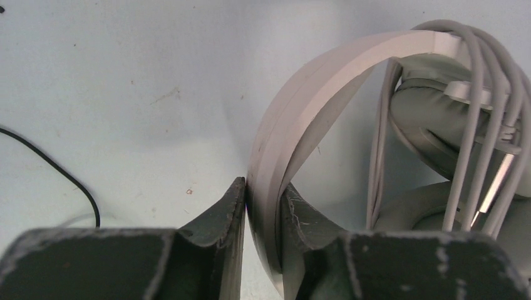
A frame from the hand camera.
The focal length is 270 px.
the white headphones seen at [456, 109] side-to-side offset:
9.5 cm to the right
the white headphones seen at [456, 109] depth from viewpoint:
13.1 cm
